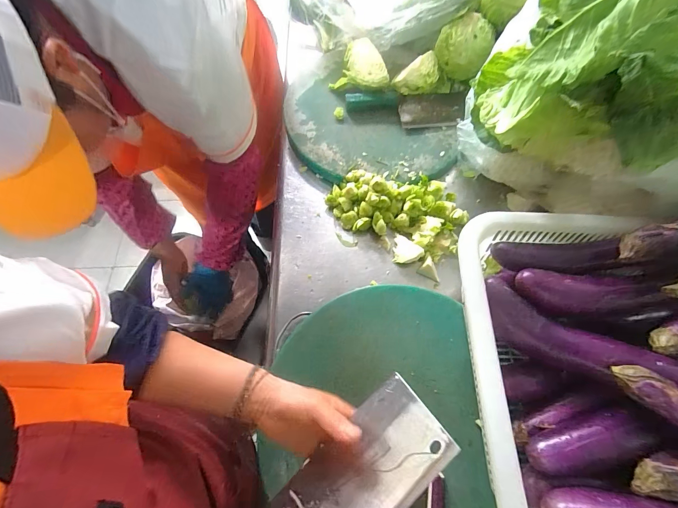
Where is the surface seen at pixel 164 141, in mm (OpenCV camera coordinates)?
(-312, -201, 575)

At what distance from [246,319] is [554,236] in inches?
27.46

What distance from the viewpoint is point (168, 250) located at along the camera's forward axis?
0.761 meters

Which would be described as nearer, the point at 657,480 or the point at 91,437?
the point at 91,437

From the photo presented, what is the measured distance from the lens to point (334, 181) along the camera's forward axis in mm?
621

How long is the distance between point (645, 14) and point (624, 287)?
1.011ft

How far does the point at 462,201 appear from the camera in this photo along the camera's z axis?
634 mm

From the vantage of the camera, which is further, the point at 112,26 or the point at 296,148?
the point at 296,148

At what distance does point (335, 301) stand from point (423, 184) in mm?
280

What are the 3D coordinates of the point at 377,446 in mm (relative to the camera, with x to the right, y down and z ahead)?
(38, 191, 315)

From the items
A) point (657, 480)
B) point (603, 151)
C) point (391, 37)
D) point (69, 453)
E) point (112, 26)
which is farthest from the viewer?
point (391, 37)

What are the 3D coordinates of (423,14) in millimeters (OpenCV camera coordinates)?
(175, -496, 674)

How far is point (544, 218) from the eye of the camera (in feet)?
1.448

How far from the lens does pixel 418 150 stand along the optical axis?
63.7 centimetres

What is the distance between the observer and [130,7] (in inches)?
14.80

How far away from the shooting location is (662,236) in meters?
0.373

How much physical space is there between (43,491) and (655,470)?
52.3cm

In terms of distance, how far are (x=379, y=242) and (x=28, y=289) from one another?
18.46 inches

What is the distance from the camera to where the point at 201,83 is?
1.381 ft

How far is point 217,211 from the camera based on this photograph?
25.45 inches

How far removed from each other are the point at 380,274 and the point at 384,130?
304 millimetres

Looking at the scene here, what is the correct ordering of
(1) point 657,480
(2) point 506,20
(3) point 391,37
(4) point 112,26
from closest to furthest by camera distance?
1. (1) point 657,480
2. (4) point 112,26
3. (2) point 506,20
4. (3) point 391,37

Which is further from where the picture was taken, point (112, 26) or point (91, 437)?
point (112, 26)
